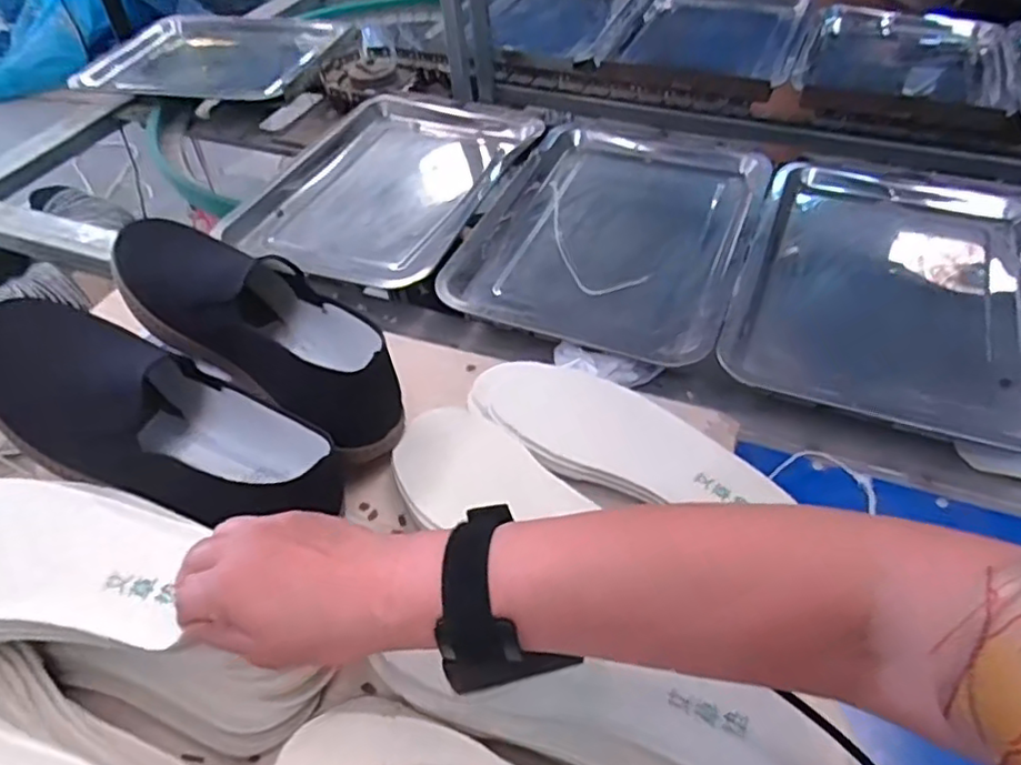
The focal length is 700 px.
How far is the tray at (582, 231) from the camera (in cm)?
74.2
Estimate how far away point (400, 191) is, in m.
0.819
